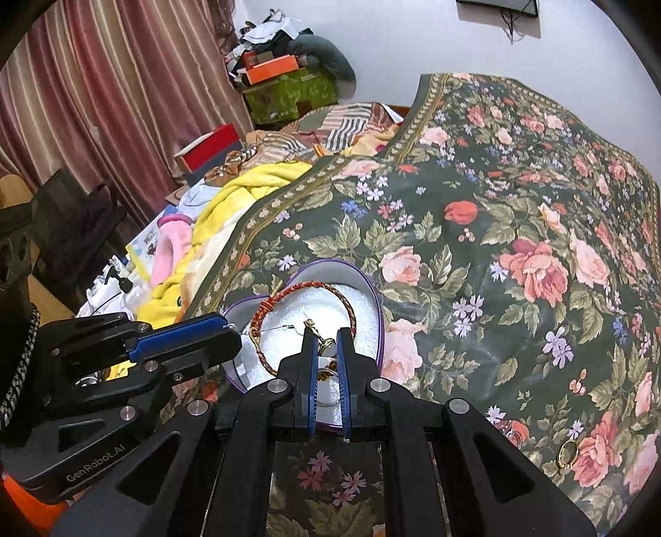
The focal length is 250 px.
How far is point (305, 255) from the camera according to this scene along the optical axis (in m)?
0.208

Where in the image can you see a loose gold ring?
[566,454]

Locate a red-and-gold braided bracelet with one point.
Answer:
(330, 285)

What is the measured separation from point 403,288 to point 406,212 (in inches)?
2.95

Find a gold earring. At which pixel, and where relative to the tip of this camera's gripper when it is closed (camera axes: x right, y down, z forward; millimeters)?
(326, 344), offset (1, 0, 0)

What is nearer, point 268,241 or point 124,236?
point 268,241

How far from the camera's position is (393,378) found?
0.137 metres

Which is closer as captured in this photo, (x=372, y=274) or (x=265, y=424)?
(x=265, y=424)

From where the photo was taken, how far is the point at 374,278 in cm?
18.6

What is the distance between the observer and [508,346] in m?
0.124

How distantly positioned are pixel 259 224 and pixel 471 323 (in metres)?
0.207

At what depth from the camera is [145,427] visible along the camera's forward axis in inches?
2.43

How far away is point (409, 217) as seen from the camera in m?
0.205

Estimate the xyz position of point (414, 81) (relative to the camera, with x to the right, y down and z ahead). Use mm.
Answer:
(519, -1073, 1057)

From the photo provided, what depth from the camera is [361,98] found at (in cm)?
135.6

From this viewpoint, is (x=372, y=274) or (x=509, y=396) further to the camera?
(x=372, y=274)

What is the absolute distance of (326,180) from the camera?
274 millimetres

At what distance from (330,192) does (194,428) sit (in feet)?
0.751

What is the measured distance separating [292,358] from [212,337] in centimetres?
4.5

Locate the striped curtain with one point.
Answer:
(103, 82)

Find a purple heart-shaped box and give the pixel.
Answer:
(382, 330)

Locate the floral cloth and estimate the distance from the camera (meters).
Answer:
[517,206], 0.165 meters

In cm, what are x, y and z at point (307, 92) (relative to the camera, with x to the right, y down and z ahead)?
(-8.2, -105.6, 122.2)
